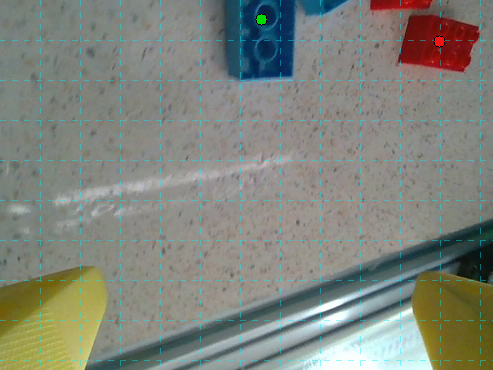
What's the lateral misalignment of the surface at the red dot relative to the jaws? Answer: Right 120 mm
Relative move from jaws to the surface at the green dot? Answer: Right 1 mm / up 64 mm / forward 114 mm
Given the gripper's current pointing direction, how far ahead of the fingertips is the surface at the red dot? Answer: 166 mm
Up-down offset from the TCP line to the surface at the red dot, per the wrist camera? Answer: Up 48 mm
